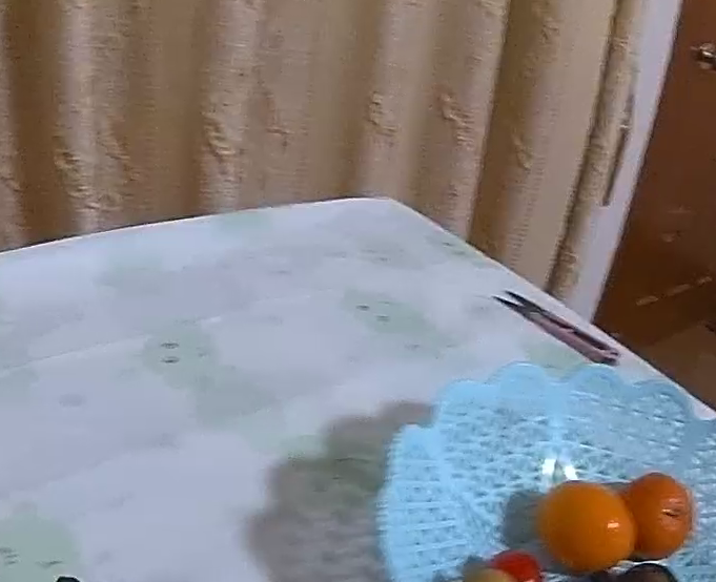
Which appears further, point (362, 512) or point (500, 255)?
point (500, 255)

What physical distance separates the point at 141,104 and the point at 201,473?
507mm

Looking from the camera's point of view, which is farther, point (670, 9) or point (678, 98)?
point (678, 98)

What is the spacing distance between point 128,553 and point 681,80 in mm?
1561

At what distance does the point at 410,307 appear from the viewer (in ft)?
1.427

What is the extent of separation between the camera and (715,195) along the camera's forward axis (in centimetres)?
176.9

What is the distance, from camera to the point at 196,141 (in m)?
0.655

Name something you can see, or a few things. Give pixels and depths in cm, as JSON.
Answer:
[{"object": "small red fruit", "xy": [520, 573], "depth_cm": 21.9}]

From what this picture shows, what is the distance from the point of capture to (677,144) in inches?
58.43

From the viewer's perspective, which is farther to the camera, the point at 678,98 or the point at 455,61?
the point at 678,98

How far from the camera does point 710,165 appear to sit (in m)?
1.661

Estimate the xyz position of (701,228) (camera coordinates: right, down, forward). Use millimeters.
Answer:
(1060, -231, 1808)

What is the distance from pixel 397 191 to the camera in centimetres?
88.0

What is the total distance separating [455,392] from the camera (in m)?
0.263

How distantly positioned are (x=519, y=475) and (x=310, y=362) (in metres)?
0.138

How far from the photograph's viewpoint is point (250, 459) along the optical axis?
29.0 centimetres

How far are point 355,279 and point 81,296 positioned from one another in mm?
188

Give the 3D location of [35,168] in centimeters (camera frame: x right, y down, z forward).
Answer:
(-32.6, -13.7, 59.9)
